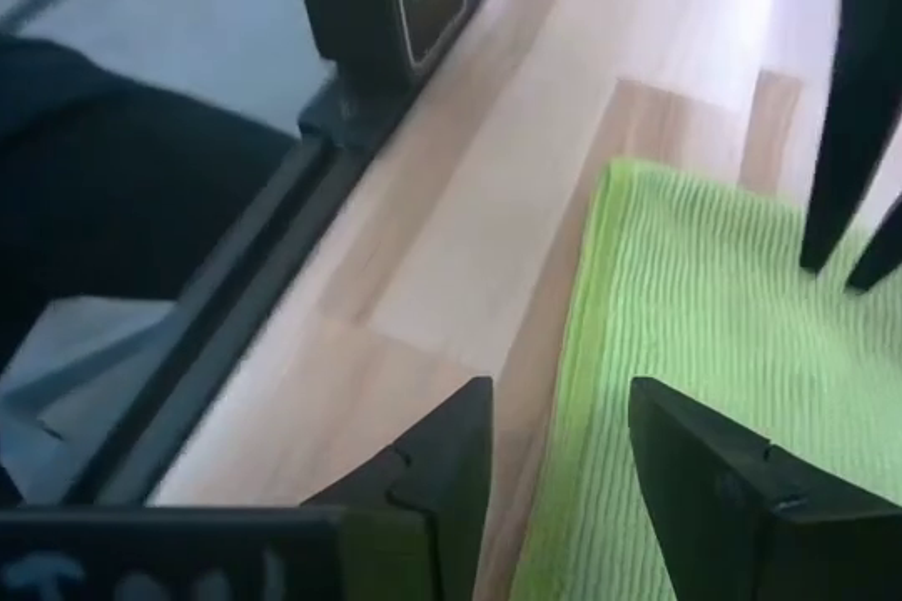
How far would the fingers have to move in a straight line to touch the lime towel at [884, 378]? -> 0.080 meters
